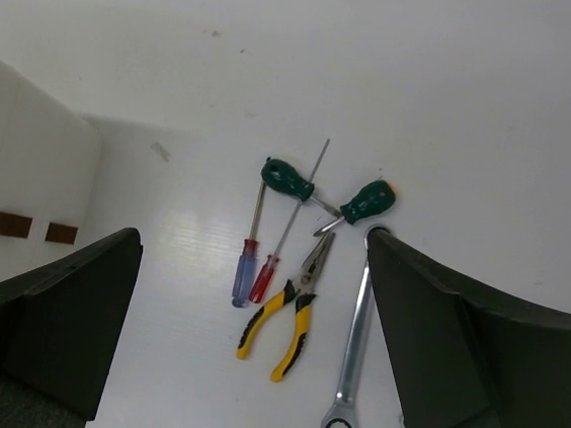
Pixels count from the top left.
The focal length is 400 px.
### If a spotlight crossed the photo starting at the left edge, would it light the stubby green-handled screwdriver seen at x=377, y=195 after or before lighting the centre?
After.

### With zero at the image's left edge, would a horizontal ruler reading at the stubby green-handled screwdriver seen at x=377, y=195 exceed one at the thin metal shaft seen at x=282, y=240?
Yes.

